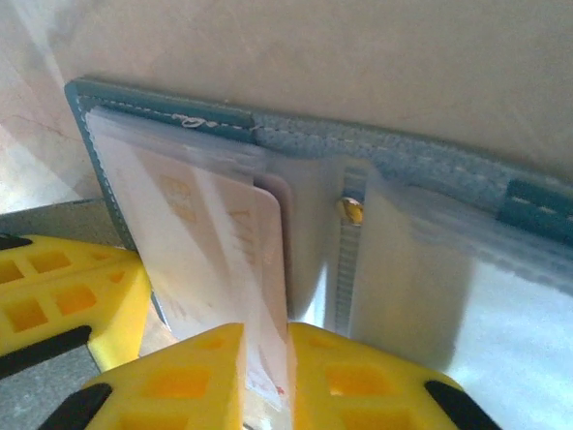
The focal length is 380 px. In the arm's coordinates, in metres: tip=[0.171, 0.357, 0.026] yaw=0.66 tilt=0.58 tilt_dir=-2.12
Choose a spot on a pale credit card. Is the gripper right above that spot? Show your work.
Pale credit card: at (233, 246)
Spot straight below the gripper: (271, 331)
Offset right in the image ≈ -0.010 m
Offset up in the image ≈ 0.024 m
Image right, in the arm's axes = (cos(yaw), sin(yaw)) = (cos(0.66), sin(0.66)) = (0.790, 0.613)
Image up, in the arm's axes = (-sin(yaw), cos(yaw)) = (-0.613, 0.790)
Move = offset right * image right + offset up * image up = -0.010 * (0.790, 0.613) + 0.024 * (-0.613, 0.790) = (-0.023, 0.013) m
New position = tip + move = (0.171, 0.357) + (-0.023, 0.013) = (0.148, 0.370) m
Distance to move = sqrt((-0.023)^2 + 0.013^2) = 0.026 m
Lined up (within 0.02 m)? 0.026 >= 0.02, so no
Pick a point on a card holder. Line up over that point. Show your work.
Card holder: at (177, 110)
Spot straight below the gripper: (271, 331)
Offset right in the image ≈ -0.027 m
Offset up in the image ≈ 0.050 m
Image right, in the arm's axes = (cos(yaw), sin(yaw)) = (cos(0.66), sin(0.66)) = (0.790, 0.613)
Image up, in the arm's axes = (-sin(yaw), cos(yaw)) = (-0.613, 0.790)
Move = offset right * image right + offset up * image up = -0.027 * (0.790, 0.613) + 0.050 * (-0.613, 0.790) = (-0.052, 0.023) m
New position = tip + move = (0.171, 0.357) + (-0.052, 0.023) = (0.119, 0.380) m
Distance to move = sqrt((-0.052)^2 + 0.023^2) = 0.057 m
Lined up before moving (within 0.02 m)? 0.057 >= 0.02, so no
